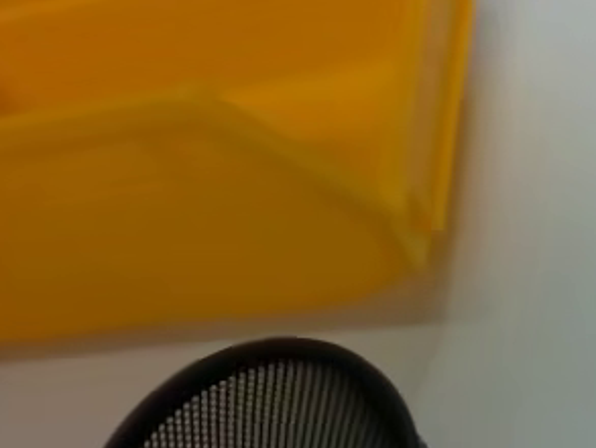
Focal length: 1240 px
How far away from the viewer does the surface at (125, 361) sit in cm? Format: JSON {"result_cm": 45.2}
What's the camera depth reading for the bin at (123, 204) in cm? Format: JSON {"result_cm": 38.1}
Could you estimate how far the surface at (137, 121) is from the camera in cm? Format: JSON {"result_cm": 34.2}
